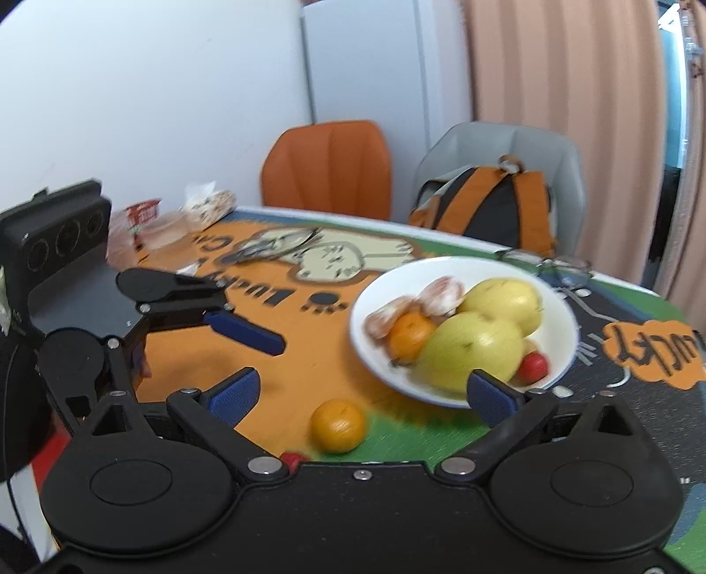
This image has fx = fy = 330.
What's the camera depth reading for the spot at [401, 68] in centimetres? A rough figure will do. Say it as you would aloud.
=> Ninety-two centimetres
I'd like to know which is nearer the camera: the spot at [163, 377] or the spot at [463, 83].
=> The spot at [163, 377]
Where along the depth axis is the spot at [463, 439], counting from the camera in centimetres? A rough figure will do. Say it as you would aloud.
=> Twenty-one centimetres
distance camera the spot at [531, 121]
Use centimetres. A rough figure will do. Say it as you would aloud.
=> One hundred fourteen centimetres
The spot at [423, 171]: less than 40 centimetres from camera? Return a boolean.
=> False
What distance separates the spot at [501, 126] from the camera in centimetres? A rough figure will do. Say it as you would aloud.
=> Seventy-eight centimetres
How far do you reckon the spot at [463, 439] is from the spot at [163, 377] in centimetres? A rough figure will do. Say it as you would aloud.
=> Twenty-nine centimetres
